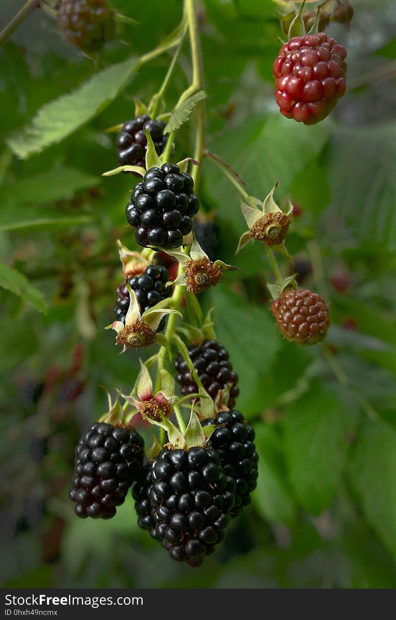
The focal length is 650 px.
Question: What's farther from the viewpoint: the reddish-brown berry at (309, 78) or the green leaf at (71, 109)? Format: JSON
Answer: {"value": "green leaf"}

Question: Find the depth of the ripe black blackberry at (191, 502). In cm, please. Format: JSON
Answer: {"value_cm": 14.7}

Question: The point at (88, 474): more than 30 centimetres from the lens or not? Format: JSON
Answer: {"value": false}

Question: What depth would a depth sensor at the camera report for the point at (89, 470)? In cm, please. Format: JSON
Answer: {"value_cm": 16.7}

Question: If I'm looking through this camera, how far away is the point at (199, 439)? In cm, please. Format: JSON
Answer: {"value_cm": 15.3}

Question: what is distance of the point at (138, 145) to the camera
In cm, please. Format: JSON
Answer: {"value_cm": 16.7}

